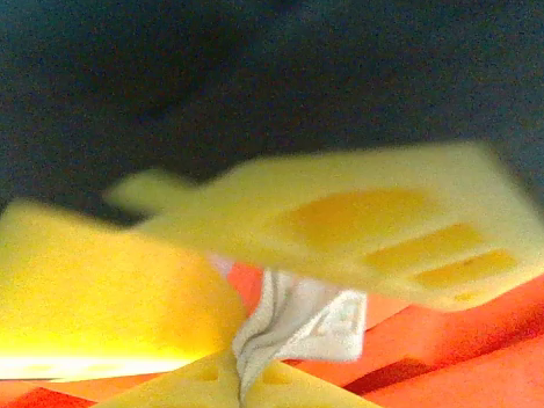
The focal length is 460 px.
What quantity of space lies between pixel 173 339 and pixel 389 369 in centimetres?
7.8

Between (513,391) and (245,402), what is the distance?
0.100 meters

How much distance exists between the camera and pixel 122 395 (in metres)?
0.071

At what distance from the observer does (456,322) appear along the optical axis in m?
0.144

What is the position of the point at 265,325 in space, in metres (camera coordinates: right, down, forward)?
(-0.001, 0.024, 0.090)

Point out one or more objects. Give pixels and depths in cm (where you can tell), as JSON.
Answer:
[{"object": "paper", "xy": [492, 377], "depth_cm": 13.6}, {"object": "ribbon", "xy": [304, 321]}]

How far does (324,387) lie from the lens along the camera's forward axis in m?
0.076

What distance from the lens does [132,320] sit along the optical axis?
0.085m

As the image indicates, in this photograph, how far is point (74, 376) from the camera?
3.06 inches

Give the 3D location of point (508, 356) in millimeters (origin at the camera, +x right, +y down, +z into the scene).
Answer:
(69, 45, 138)

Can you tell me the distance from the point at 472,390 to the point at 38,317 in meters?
0.120

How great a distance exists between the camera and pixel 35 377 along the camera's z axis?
73 mm

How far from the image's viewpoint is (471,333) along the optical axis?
145 millimetres

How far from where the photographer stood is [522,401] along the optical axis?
13.5 centimetres
